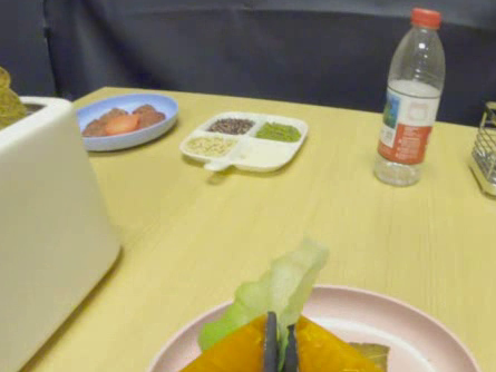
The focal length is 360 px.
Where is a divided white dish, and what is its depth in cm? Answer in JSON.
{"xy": [244, 142], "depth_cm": 50.3}
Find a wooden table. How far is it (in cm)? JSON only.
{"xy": [352, 232], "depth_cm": 35.5}
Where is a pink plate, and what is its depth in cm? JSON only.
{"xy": [424, 349], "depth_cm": 20.5}
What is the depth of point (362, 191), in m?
0.43
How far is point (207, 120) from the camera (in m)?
0.56
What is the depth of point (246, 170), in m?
0.46
